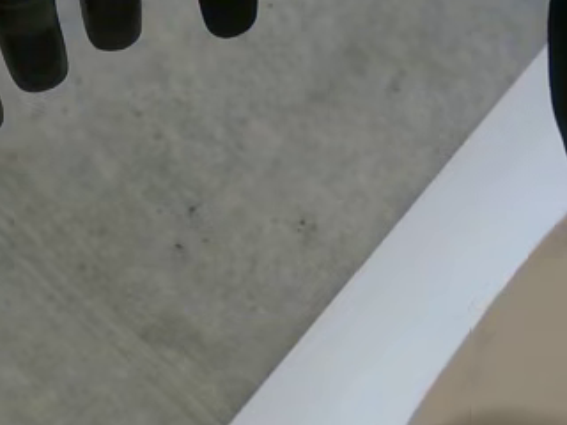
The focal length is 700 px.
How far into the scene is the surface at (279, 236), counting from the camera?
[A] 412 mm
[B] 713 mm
B
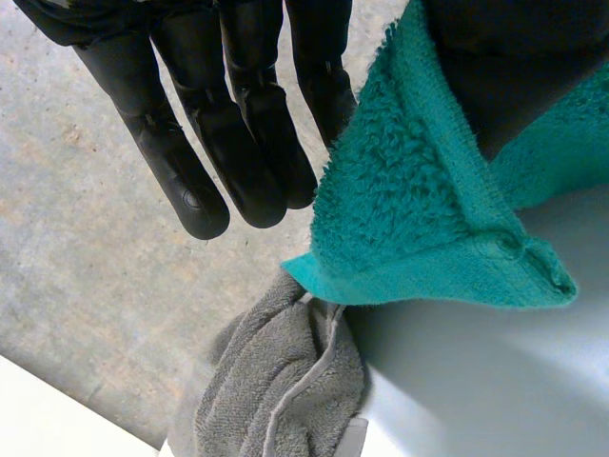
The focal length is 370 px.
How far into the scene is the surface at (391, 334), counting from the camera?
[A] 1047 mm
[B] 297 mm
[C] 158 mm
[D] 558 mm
B
